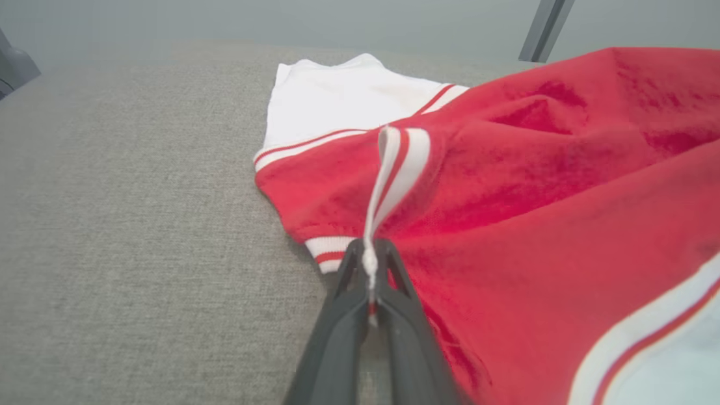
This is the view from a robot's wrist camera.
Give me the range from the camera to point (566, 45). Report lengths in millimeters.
About 618 mm
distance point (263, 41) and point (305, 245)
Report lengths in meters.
About 0.573 m
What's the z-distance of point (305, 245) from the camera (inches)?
About 5.8 in
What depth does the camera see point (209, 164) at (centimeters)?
About 18.6 cm
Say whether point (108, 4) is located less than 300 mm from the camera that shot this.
No
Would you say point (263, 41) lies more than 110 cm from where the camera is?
No
